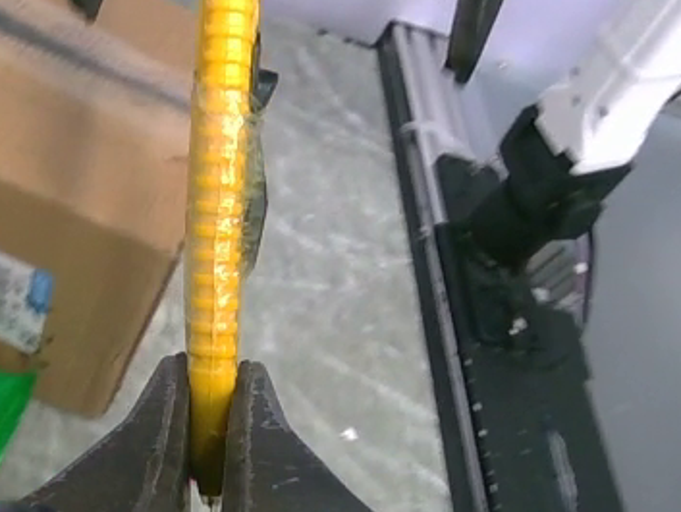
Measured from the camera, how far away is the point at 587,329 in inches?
26.97

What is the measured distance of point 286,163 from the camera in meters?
0.64

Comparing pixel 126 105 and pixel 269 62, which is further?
pixel 269 62

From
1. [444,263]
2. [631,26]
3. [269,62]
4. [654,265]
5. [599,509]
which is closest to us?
[631,26]

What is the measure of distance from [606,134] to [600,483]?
0.26 meters

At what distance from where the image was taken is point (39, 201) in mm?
293

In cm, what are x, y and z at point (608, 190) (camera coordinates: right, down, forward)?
(19.1, -4.7, 57.1)

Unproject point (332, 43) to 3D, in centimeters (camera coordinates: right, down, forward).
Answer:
(-1.0, -21.1, 76.7)

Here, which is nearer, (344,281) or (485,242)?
(344,281)

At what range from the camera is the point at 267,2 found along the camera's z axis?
0.78 m

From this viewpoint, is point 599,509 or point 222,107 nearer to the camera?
point 222,107

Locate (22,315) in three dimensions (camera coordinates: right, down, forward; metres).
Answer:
(-0.158, 0.030, 0.359)

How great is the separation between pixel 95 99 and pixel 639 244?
2.053ft

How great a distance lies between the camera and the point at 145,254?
1.001 feet

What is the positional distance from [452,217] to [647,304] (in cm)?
21.9

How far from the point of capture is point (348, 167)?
668mm

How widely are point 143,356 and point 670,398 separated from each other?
46.5 centimetres

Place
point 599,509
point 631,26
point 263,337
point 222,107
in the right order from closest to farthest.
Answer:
point 222,107 → point 631,26 → point 263,337 → point 599,509

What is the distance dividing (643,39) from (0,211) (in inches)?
14.96

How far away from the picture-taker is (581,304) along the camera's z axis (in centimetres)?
69.5

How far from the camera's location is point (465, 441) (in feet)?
1.83

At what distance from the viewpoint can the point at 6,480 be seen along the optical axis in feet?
1.28

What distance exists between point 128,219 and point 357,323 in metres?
0.29
